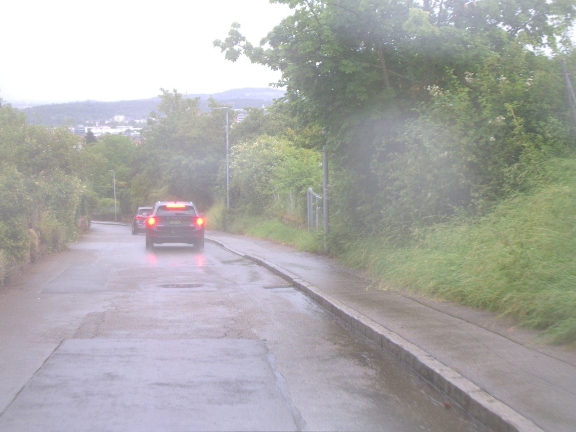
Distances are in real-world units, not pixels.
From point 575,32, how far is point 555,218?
20.7ft

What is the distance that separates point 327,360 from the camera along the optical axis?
1119 centimetres

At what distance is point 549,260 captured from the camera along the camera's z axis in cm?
1298

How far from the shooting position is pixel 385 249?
70.1ft

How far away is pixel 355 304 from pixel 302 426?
743 cm

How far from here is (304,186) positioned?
3922 centimetres

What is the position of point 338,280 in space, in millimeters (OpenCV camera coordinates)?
(796, 1010, 19262)

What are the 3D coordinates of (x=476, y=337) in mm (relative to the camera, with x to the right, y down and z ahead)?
(1779, 1142, 11706)

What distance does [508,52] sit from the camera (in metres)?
22.9

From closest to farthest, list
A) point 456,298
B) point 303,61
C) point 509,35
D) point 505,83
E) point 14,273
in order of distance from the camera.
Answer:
point 456,298 < point 14,273 < point 505,83 < point 509,35 < point 303,61

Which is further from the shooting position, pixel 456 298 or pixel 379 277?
pixel 379 277

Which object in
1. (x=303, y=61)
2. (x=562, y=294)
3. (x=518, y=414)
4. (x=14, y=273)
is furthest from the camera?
(x=303, y=61)

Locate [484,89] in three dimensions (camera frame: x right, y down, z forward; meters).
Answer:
(3.39, -2.18, 21.36)

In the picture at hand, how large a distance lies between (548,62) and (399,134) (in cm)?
327

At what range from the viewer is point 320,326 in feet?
46.6

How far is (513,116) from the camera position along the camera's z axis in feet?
65.3

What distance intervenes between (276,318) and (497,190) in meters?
5.99

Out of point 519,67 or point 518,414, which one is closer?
point 518,414

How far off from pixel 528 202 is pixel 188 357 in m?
6.63

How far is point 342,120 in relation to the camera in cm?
2466

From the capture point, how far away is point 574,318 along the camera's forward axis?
11402mm

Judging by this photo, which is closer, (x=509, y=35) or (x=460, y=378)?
(x=460, y=378)

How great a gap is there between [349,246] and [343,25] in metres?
6.17
